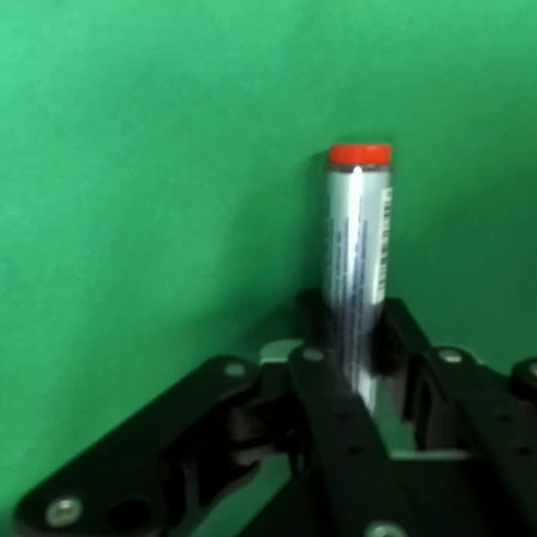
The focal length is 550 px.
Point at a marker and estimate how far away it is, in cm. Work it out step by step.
Location: (357, 239)
Opposite edges: (324, 276), (385, 278)
Size in the image = sqrt((385 - 324)^2 + (278 - 276)^2) = 61 px
Physical size: about 1.7 cm
Depth = focal length * physical size / size in the image = 550 * 1.7 / 61 = 15.3 cm
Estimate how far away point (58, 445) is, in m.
0.168
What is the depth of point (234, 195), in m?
0.161
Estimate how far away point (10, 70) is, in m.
0.145
